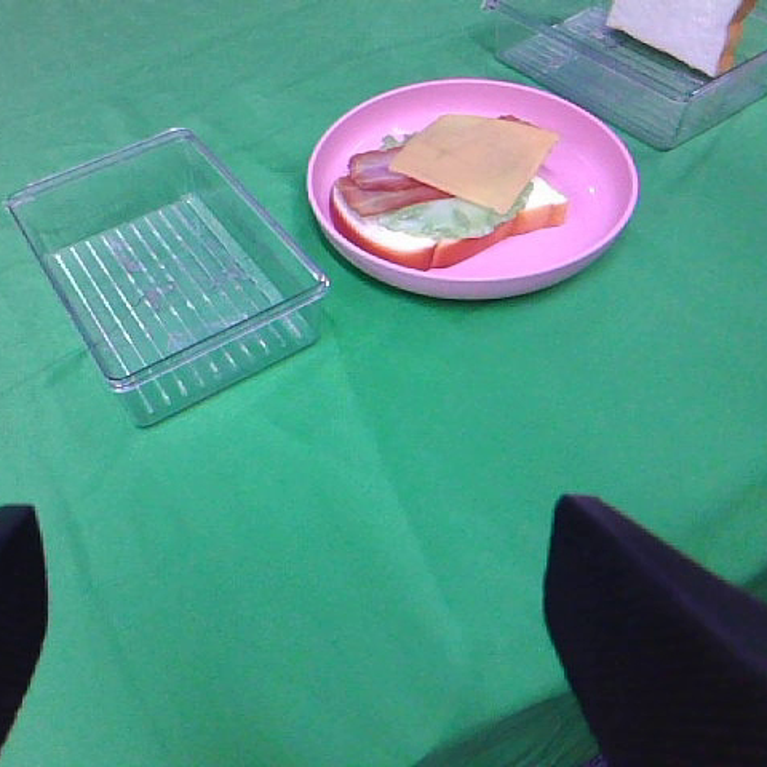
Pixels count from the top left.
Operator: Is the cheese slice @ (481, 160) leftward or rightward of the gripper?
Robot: The side of the gripper that the cheese slice @ (481, 160) is on is the right.
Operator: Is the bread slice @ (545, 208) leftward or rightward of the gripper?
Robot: The side of the gripper that the bread slice @ (545, 208) is on is the right.
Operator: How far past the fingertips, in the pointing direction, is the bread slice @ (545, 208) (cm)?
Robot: For the fingertips to be even with the bread slice @ (545, 208), the arm must advance 39.9cm.
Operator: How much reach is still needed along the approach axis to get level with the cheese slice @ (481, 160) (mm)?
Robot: For the fingertips to be even with the cheese slice @ (481, 160), the arm must advance 424mm.
